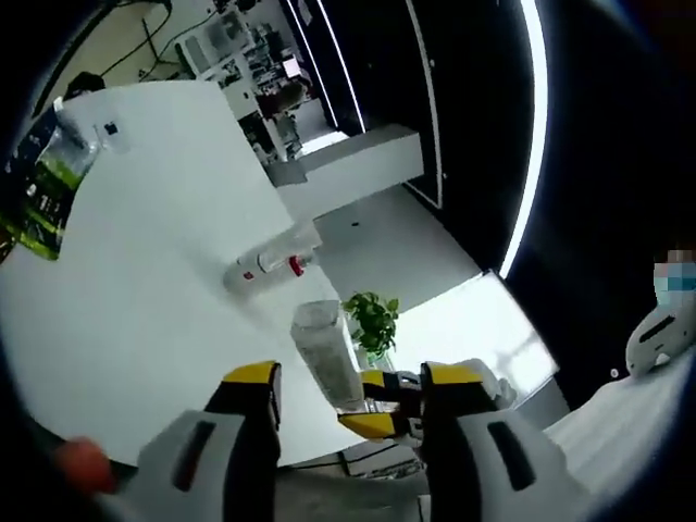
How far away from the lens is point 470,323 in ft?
8.03

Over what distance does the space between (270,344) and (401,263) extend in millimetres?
2873

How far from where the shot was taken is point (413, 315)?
269.3 cm

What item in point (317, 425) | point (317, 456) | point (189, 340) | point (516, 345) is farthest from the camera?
point (516, 345)

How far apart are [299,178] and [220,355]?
217.0 centimetres

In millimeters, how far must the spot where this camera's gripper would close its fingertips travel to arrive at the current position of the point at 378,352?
1225

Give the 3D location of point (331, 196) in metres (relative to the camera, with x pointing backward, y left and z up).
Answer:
(-3.085, 0.287, 0.903)

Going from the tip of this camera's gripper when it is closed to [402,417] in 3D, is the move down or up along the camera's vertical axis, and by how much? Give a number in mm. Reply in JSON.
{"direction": "down", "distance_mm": 94}

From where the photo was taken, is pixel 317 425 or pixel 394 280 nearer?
pixel 317 425

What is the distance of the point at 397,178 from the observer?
10.527 feet

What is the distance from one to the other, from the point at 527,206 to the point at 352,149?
2271 mm

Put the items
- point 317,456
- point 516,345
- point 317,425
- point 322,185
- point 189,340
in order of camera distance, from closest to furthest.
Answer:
point 189,340, point 317,456, point 317,425, point 516,345, point 322,185

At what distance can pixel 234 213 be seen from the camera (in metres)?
0.52

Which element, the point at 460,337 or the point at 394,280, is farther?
the point at 394,280

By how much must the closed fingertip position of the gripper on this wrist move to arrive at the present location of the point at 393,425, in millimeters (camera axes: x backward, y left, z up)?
(-34, -38, -90)

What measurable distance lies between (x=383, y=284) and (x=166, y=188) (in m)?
2.89

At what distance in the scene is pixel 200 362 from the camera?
222mm

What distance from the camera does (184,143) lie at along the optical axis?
0.34 meters

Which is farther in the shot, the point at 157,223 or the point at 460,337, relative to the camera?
the point at 460,337

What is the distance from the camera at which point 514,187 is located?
193.6 centimetres

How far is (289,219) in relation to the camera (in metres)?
1.25

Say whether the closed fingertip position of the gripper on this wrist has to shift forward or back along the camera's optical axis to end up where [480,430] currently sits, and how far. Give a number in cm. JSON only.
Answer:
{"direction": "back", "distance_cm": 7.6}

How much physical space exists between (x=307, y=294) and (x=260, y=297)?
46.0 cm

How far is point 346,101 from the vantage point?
4629 mm

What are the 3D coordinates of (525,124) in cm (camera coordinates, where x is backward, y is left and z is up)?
(-136.3, -160.3, 126.2)

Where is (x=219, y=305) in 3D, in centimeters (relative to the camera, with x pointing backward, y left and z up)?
(-32.3, 21.5, -7.0)

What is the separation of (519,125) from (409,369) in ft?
9.18
